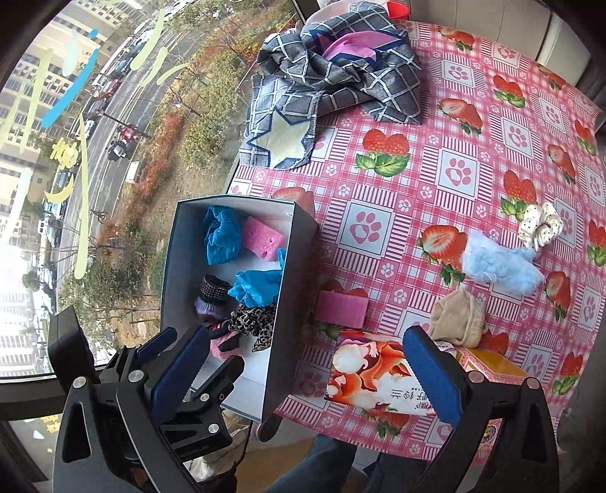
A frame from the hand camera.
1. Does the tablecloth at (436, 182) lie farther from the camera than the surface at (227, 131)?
no
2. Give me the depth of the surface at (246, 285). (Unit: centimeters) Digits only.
28.3
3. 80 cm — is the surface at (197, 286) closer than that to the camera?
yes
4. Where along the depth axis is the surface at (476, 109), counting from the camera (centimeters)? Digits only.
26.8
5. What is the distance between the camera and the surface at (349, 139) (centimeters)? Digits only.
34.1
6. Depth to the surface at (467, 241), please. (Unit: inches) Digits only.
10.5
